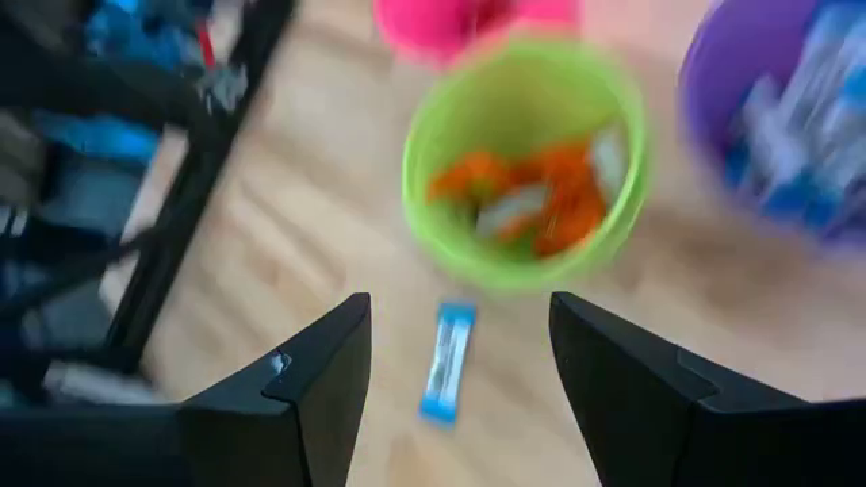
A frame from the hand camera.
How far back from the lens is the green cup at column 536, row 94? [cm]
30.4 cm

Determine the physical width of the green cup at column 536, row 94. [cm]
14.8 cm

